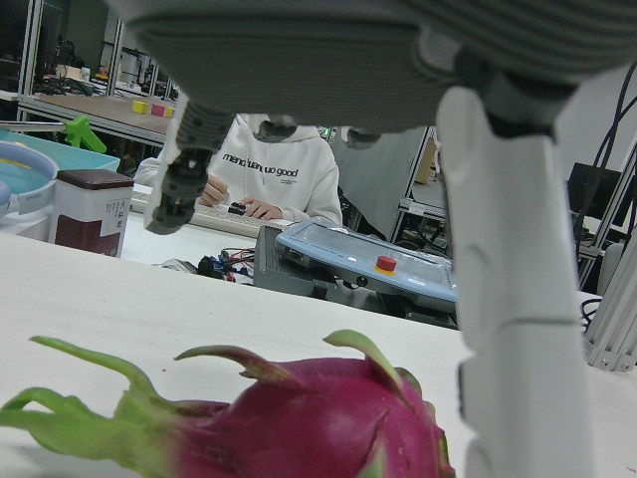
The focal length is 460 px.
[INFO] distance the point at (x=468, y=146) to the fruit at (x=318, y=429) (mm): 140
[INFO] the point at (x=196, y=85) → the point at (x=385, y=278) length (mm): 575
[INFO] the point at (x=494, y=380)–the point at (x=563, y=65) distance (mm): 49
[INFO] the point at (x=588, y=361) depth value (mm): 592
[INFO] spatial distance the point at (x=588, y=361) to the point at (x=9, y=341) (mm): 633
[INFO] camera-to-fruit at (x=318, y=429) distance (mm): 180
